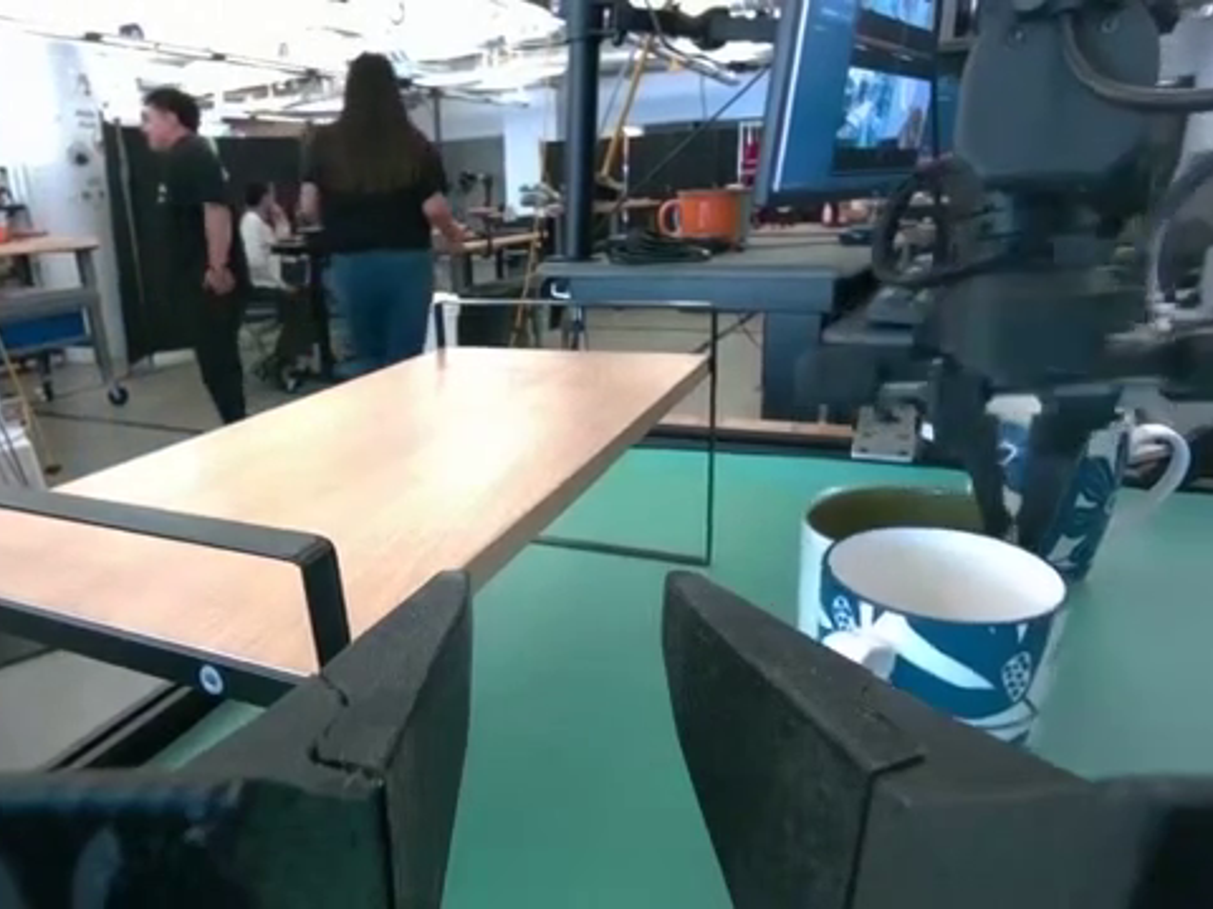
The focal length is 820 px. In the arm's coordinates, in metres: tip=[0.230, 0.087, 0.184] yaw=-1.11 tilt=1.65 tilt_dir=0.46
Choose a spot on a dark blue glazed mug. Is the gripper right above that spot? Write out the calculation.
Dark blue glazed mug: at (974, 645)
Where the gripper would land: (577, 903)
Offset right in the picture ≈ 0.147 m
Offset up in the picture ≈ 0.149 m
Picture right, in the arm's axes = (cos(yaw), sin(yaw)) = (cos(-1.11), sin(-1.11)) = (0.445, -0.896)
Picture up, in the arm's axes = (-sin(yaw), cos(yaw)) = (0.896, 0.445)
Move = offset right × picture right + offset up × picture up = 0.147 × (0.445, -0.896) + 0.149 × (0.896, 0.445) = (0.199, -0.065) m
Target = tip + move = (0.230, 0.087) + (0.199, -0.065) = (0.429, 0.022) m
Length of the move = √(0.199² + (-0.065)²) = 0.209 m
Lined up (within 0.02 m)? 0.209 ≥ 0.02, so no
